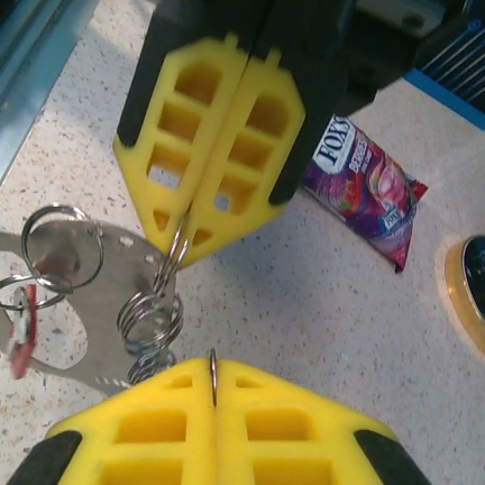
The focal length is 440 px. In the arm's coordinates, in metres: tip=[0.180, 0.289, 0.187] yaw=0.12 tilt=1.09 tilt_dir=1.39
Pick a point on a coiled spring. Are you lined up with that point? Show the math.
Coiled spring: pixel (149, 328)
Where the gripper would land if it went straight down: (46, 446)
Offset right in the image: about 0.000 m
Offset up in the image: about 0.023 m
Image right, in the arm's axes = (cos(yaw), sin(yaw)) = (cos(0.12), sin(0.12)) = (0.993, 0.120)
Image up, in the arm's axes = (-sin(yaw), cos(yaw)) = (-0.120, 0.993)
Move = offset right * image right + offset up * image up = 0.000 * (0.993, 0.120) + 0.023 * (-0.120, 0.993) = (-0.003, 0.023) m
New position = tip + move = (0.180, 0.289) + (-0.003, 0.023) = (0.177, 0.312) m
Length of the move = sqrt((-0.003)^2 + 0.023^2) = 0.023 m
Lined up (within 0.02 m)? 0.023 >= 0.02, so no
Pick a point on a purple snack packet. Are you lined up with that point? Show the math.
Purple snack packet: pixel (364, 189)
Where the gripper would land if it went straight down: (46, 446)
Offset right in the image: about 0.245 m
Offset up in the image: about 0.225 m
Image right, in the arm's axes = (cos(yaw), sin(yaw)) = (cos(0.12), sin(0.12)) = (0.993, 0.120)
Image up, in the arm's axes = (-sin(yaw), cos(yaw)) = (-0.120, 0.993)
Move = offset right * image right + offset up * image up = 0.245 * (0.993, 0.120) + 0.225 * (-0.120, 0.993) = (0.216, 0.253) m
New position = tip + move = (0.180, 0.289) + (0.216, 0.253) = (0.396, 0.542) m
Length of the move = sqrt(0.216^2 + 0.253^2) = 0.333 m
Lined up (within 0.02 m)? 0.333 >= 0.02, so no
